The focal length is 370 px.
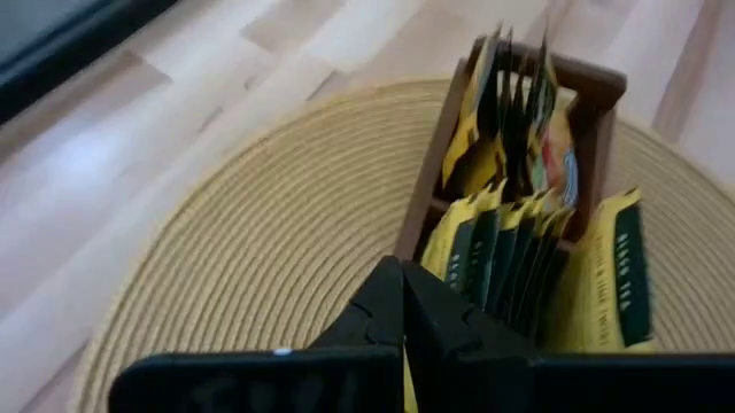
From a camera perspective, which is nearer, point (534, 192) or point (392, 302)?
point (392, 302)

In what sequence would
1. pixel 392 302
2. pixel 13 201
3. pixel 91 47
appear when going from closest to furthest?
pixel 392 302
pixel 13 201
pixel 91 47

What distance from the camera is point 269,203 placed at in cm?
19.8

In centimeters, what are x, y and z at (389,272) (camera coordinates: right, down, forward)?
(0.5, 1.6, 9.4)

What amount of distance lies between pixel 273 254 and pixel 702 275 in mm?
223

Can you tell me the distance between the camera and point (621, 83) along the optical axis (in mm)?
161

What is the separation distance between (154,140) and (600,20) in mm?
321

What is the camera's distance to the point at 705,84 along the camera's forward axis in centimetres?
25.3

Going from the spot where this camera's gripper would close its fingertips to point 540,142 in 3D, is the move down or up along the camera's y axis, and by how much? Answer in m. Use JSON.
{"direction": "up", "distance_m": 0.044}

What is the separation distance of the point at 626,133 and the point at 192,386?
0.27m

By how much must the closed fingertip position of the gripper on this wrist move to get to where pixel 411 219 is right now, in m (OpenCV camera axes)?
(0.006, -0.015, 0.033)

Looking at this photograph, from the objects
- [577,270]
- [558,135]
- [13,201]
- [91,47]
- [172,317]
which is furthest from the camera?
[91,47]

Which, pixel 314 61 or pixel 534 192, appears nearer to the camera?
pixel 534 192

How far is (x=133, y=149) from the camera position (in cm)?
21.0

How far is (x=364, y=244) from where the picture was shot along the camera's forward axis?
0.629 feet

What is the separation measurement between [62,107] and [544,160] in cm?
26.5

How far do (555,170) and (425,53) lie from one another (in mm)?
148

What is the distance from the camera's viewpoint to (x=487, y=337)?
63 mm

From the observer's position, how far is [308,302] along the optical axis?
0.583 ft

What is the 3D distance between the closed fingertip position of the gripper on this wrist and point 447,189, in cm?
4.7

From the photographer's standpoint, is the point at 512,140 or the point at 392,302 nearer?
the point at 392,302

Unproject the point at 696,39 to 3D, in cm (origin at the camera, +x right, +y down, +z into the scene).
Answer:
(24.0, -12.6, 27.2)

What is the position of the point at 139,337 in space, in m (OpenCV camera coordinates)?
(-0.105, 0.058, 0.168)

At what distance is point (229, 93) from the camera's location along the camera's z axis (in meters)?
0.23

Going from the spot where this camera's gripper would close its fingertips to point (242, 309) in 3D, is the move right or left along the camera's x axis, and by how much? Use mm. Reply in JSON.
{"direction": "left", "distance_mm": 71}

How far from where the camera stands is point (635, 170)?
0.22 metres
